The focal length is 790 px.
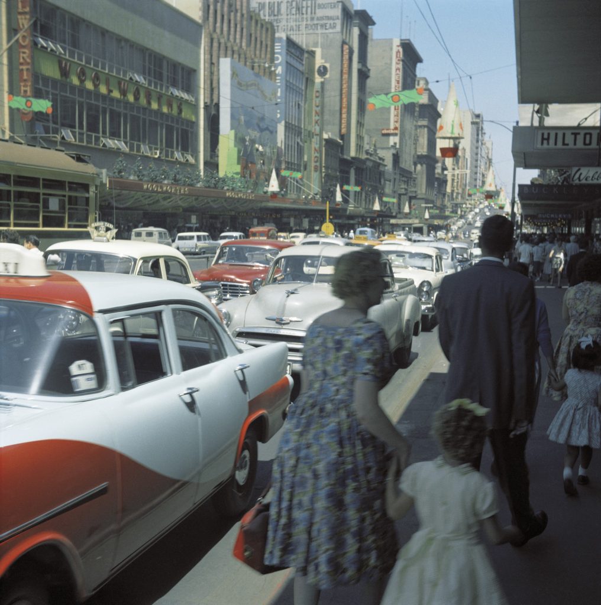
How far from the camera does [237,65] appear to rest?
68.8 meters

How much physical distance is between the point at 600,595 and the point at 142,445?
2.60 metres

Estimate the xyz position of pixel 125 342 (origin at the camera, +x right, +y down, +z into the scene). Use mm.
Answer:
(-912, 211, 4109)

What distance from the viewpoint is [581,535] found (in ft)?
16.6

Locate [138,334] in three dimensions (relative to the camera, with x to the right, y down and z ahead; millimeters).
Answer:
(-902, 179, 4391)

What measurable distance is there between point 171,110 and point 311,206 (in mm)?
20816

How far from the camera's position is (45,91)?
42.5 meters

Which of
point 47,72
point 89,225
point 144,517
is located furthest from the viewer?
point 47,72

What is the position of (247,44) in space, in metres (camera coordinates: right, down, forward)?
(-5.13, -25.08, 76.62)

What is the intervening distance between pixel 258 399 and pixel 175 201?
45758 millimetres

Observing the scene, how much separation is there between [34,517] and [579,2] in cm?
880

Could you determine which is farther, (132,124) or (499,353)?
(132,124)

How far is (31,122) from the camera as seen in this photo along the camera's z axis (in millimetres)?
41000

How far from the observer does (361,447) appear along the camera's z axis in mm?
3164

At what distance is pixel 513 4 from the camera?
31.4 ft

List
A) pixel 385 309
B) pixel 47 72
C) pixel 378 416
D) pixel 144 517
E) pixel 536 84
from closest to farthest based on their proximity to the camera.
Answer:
pixel 378 416
pixel 144 517
pixel 385 309
pixel 536 84
pixel 47 72

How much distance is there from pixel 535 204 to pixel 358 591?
39.0m

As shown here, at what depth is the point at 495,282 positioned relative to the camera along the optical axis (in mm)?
4246

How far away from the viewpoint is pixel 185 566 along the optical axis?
15.1ft

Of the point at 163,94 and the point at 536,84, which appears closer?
the point at 536,84

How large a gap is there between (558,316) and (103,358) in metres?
15.6

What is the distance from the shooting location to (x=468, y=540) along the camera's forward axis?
2.97 meters

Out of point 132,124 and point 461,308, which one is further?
point 132,124
